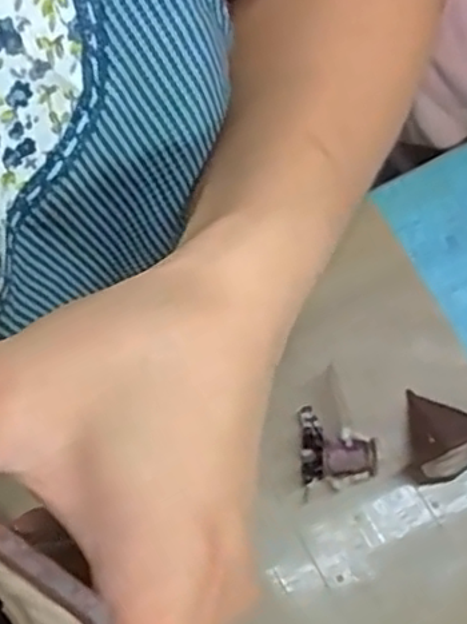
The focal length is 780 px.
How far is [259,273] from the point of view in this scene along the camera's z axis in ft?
0.66

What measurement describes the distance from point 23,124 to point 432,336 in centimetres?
42.9

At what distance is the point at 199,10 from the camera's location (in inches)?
9.14

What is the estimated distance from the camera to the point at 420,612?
0.52 meters

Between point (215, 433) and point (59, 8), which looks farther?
point (59, 8)

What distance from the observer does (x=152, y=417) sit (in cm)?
16.9

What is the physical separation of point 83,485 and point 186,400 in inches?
1.15

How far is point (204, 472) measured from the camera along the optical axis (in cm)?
16.8

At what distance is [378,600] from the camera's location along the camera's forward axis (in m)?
0.52

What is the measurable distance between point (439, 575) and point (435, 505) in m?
0.05

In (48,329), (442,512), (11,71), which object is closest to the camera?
(48,329)

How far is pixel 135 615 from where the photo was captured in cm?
15.1

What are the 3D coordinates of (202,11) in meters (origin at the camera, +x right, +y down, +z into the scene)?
(-0.009, -0.085, 0.233)

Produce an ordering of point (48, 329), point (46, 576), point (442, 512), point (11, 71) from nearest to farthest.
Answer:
point (46, 576)
point (48, 329)
point (11, 71)
point (442, 512)

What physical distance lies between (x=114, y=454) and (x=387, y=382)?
17.17 inches

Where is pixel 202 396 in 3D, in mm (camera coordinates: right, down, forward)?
(-7, 19, 178)

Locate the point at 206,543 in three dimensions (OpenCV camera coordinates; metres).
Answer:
(-0.006, 0.048, 0.160)

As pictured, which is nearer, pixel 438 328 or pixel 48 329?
pixel 48 329

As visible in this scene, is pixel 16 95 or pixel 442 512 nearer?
pixel 16 95

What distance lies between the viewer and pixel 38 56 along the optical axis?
7.78 inches

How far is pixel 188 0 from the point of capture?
0.748 feet
